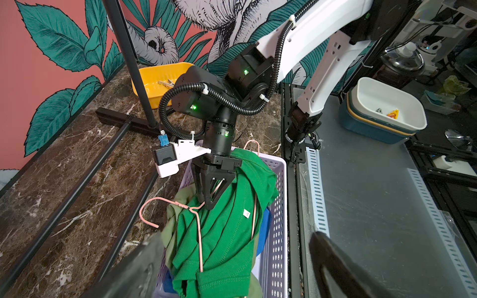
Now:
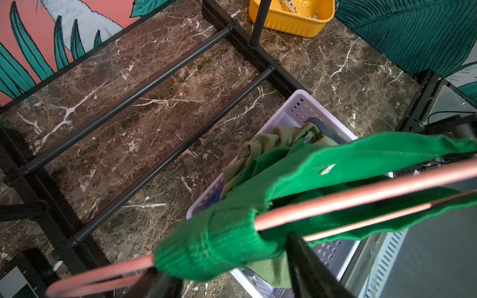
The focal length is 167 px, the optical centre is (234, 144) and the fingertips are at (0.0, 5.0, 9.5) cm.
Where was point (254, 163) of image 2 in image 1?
[182, 216]
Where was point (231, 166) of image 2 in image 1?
[166, 229]
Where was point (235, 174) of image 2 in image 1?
[172, 234]
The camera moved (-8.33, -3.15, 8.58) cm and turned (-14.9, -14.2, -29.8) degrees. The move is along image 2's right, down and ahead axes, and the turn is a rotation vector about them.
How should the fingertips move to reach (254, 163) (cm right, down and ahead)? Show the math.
Match in image 1: (182, 216)
Lens distortion: small
Without the rotation = (182, 216) rotated by (14.9, 14.2, 29.8) degrees = (210, 147)
Parallax in x = 210 - 254 = -44 px
Pixels from centre = 210 - 234 = -24 px
Depth = (focal length * move right - pixels from centre * move ahead) / parallax = (167 * (-8.33) - (-24) * 8.58) / (-44) = (-1391.11 - (-205.92)) / (-44) = -1185.19 / (-44) = 26.9 cm
Right of the camera ≈ 3.2 cm
Down from the camera ≈ 2.8 cm
Offset = (right, down, depth) - fingertips = (3.2, 2.8, 26.9) - (0.0, 5.0, 9.5) = (3.2, -2.2, 17.4) cm
Is that point where the fingertips would close? no
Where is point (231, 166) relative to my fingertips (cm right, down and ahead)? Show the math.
Match in image 1: (166, 229)
Lens distortion: small
Without the rotation = (166, 229) rotated by (14.9, 14.2, 29.8) degrees = (194, 149)
Parallax in x = 194 - 231 = -37 px
Pixels from centre = 194 - 234 = -40 px
Depth = (focal length * move right - pixels from centre * move ahead) / parallax = (167 * (-8.33) - (-40) * 8.58) / (-37) = (-1391.11 - (-343.2)) / (-37) = -1047.91 / (-37) = 28.3 cm
Right of the camera ≈ -0.5 cm
Down from the camera ≈ 3.4 cm
Offset = (right, down, depth) - fingertips = (-0.5, 3.4, 28.3) - (0.0, 5.0, 9.5) = (-0.5, -1.6, 18.8) cm
Is that point where the fingertips would close? no
